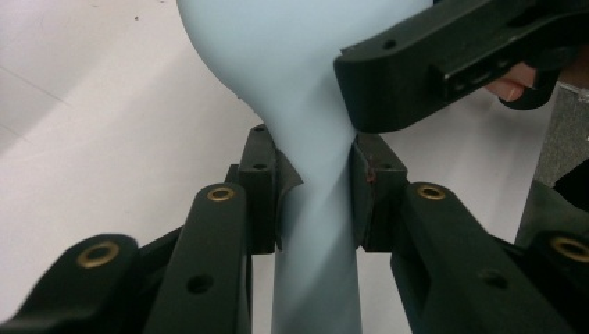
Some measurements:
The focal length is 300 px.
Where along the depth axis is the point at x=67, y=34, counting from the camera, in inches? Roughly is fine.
It's about 8 inches away.
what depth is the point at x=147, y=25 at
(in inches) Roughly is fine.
Depth: 9 inches.
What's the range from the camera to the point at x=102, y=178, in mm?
I'd say 175 millimeters.
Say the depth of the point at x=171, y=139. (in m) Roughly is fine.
That's 0.18 meters.
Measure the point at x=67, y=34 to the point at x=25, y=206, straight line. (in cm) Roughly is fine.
I get 13 centimeters.
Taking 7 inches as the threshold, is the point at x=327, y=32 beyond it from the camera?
nope
